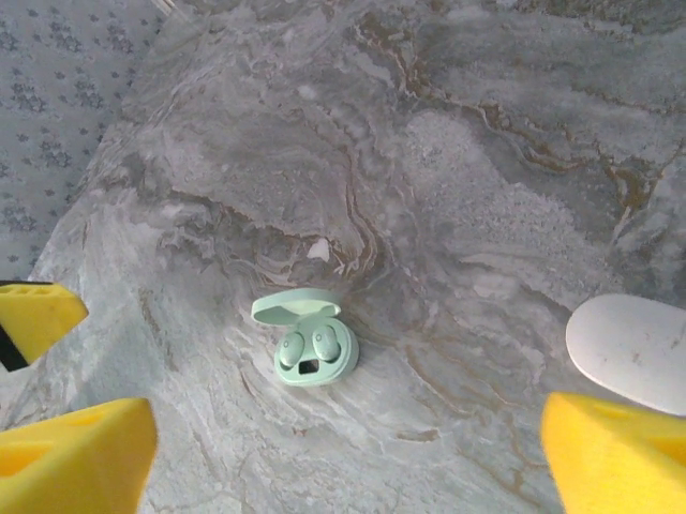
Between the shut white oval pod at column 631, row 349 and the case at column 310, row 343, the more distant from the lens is the case.
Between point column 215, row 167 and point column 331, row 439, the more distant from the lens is point column 215, row 167.
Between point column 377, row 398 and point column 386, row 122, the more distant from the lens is point column 386, row 122.
